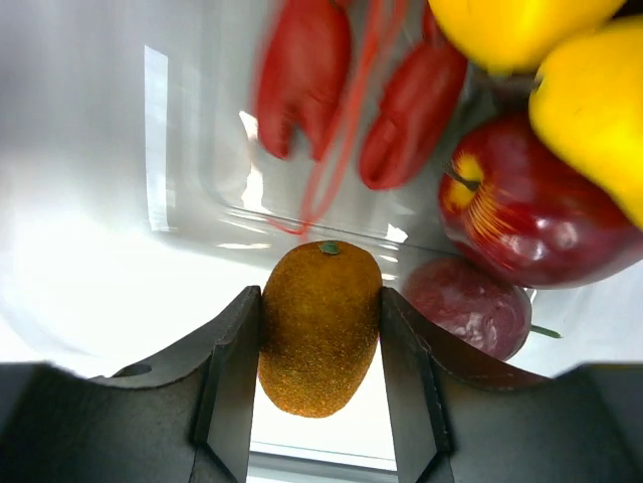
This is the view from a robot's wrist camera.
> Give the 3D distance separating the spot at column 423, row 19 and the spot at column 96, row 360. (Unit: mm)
319 mm
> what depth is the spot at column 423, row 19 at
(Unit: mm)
159 mm
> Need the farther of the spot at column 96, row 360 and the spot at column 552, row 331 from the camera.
the spot at column 96, row 360
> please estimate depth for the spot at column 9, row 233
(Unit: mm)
270 mm
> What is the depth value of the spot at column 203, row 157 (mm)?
229 mm
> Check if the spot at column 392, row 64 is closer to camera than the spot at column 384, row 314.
no
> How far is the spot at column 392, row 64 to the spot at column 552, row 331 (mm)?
182 mm
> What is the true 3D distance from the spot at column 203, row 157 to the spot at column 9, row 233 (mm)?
160 mm
